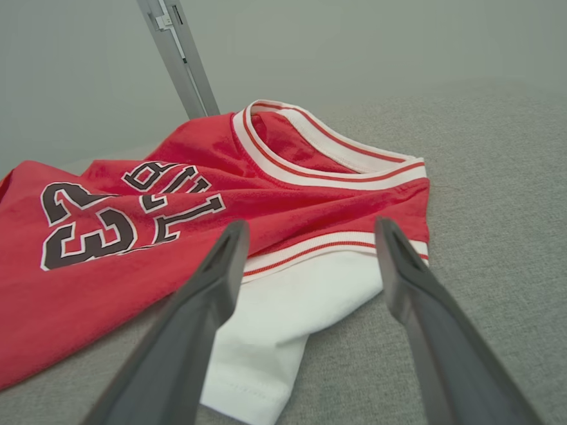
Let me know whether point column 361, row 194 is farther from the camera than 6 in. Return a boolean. true
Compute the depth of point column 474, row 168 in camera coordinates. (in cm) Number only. 24.7
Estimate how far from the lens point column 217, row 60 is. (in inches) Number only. 26.3
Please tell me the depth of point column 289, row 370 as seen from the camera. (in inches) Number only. 6.1
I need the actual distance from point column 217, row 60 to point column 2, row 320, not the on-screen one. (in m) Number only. 0.604
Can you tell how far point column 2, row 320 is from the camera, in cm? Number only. 21.1
